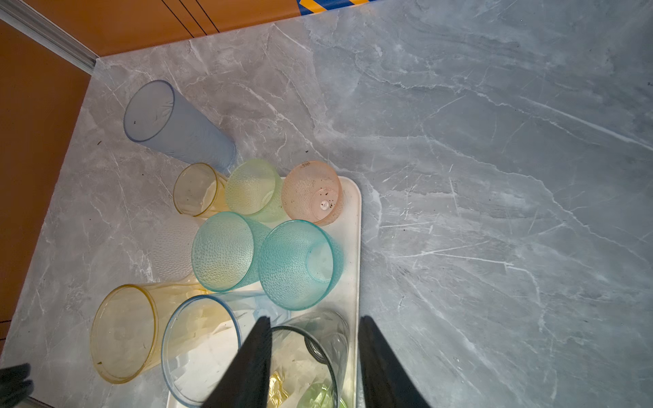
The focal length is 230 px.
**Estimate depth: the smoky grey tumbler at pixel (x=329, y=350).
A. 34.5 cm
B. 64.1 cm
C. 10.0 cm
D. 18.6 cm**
D

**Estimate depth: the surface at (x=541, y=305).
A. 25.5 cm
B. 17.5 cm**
A

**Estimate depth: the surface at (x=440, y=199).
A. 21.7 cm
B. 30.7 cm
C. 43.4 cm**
B

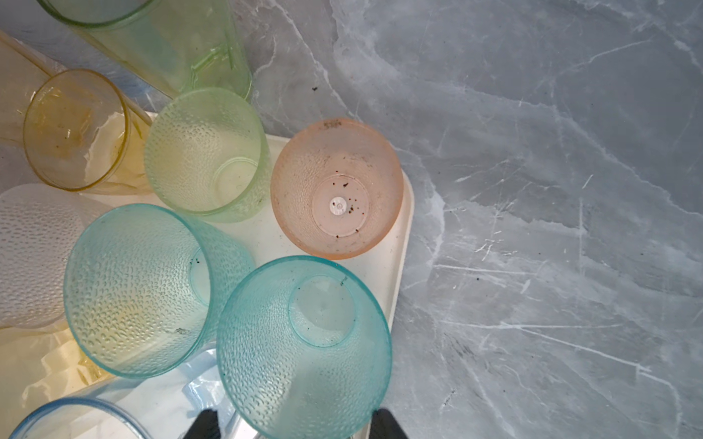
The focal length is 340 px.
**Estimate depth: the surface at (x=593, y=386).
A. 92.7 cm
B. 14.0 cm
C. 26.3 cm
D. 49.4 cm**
C

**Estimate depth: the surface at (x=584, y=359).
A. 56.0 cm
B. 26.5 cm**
B

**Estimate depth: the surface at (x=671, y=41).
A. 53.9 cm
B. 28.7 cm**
B

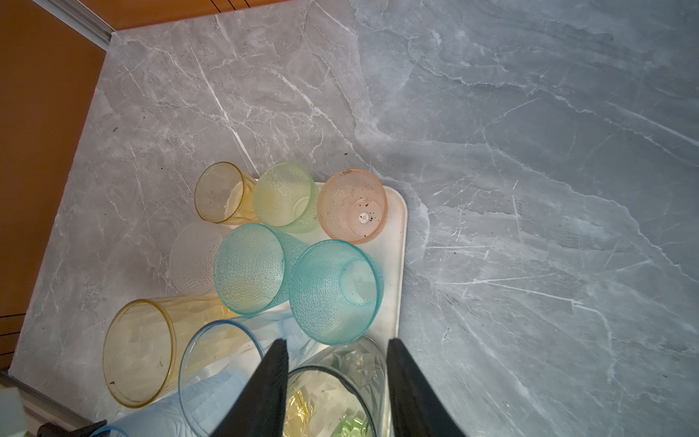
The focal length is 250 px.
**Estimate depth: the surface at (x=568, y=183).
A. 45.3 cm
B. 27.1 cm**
B

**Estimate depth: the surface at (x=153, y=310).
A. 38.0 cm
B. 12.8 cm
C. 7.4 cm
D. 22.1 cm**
D

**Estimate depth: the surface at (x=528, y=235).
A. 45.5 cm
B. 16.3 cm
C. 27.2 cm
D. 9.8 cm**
C

